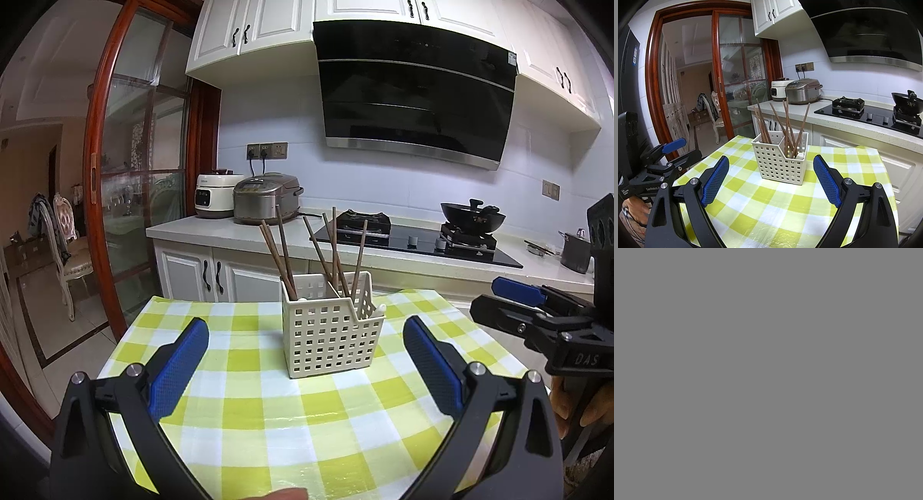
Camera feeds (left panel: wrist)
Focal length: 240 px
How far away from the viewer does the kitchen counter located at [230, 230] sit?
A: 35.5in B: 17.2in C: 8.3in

A

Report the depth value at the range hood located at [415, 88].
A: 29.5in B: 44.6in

A

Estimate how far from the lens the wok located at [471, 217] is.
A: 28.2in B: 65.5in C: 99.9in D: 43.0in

A

